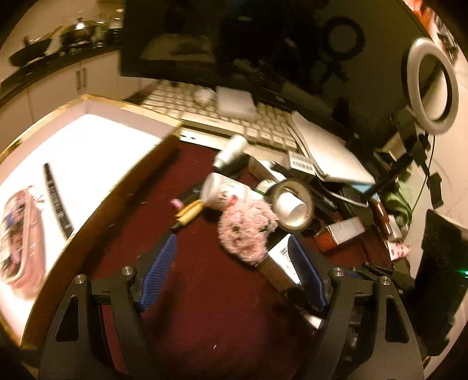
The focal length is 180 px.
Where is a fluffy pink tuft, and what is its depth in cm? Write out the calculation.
Pixel: (244, 234)
Edges: (235, 255), (258, 199)
Apparent size = sqrt((258 - 235)**2 + (255 - 199)**2) = 61 px
Actual size ~ 5.8 cm
Distance = focal length * actual size / apparent size = 180 * 5.8 / 61 = 17.1 cm
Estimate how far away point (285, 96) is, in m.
0.330
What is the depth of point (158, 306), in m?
0.118
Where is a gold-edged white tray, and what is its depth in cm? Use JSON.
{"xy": [96, 100], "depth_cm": 22.0}
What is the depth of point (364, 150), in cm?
31.9
